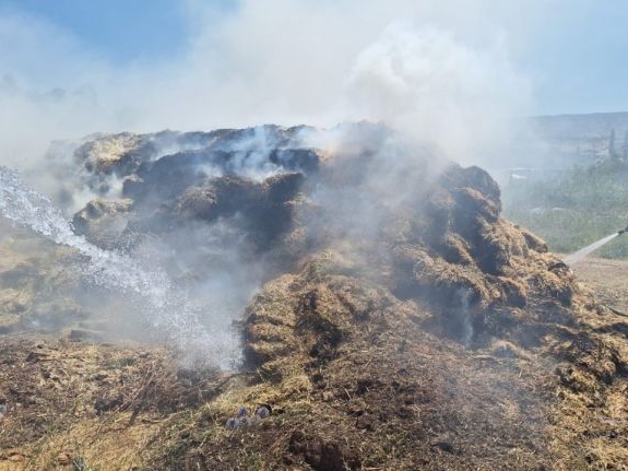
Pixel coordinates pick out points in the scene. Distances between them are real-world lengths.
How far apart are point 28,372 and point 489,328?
5473 mm

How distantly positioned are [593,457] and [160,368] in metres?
4.48

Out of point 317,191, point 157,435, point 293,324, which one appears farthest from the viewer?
point 317,191

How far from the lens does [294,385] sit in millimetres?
5108

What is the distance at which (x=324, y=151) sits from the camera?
1011cm

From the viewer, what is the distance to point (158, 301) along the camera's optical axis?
8214mm

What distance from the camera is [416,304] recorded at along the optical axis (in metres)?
6.59

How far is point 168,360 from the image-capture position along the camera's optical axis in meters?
6.17

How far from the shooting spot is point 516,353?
5.63m

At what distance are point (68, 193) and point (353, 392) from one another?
10390mm

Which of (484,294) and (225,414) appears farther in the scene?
(484,294)

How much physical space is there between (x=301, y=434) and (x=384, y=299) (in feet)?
8.72

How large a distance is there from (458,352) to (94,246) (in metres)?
7.42

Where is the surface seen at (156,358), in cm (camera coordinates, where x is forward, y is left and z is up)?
(627, 193, -152)

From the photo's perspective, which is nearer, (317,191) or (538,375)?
(538,375)

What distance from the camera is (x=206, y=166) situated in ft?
38.1

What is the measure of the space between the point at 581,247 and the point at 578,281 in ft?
18.1

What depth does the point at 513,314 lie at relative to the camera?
6.43 meters

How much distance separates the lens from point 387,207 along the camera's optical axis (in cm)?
813

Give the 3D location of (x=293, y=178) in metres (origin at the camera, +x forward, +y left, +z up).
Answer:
(9.18, 0.37, 1.03)

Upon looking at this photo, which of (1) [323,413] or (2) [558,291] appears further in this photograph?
(2) [558,291]

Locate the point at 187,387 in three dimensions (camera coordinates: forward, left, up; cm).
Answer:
(550, 137, -164)

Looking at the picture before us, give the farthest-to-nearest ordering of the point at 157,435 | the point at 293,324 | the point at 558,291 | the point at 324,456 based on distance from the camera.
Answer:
the point at 558,291 → the point at 293,324 → the point at 157,435 → the point at 324,456
